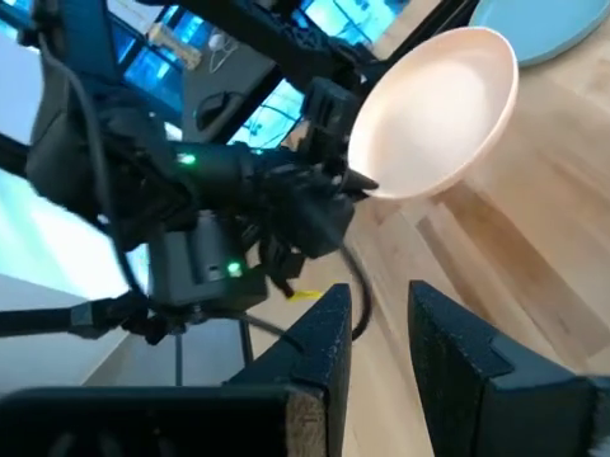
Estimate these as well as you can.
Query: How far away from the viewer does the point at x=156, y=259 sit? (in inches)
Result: 10.9 inches
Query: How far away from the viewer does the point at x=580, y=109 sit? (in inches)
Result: 15.7 inches
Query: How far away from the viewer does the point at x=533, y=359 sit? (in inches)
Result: 2.4 inches
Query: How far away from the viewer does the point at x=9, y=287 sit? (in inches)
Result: 117.2 inches
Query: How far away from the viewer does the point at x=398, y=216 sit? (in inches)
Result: 20.9 inches
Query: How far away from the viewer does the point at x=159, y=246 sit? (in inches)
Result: 11.0 inches
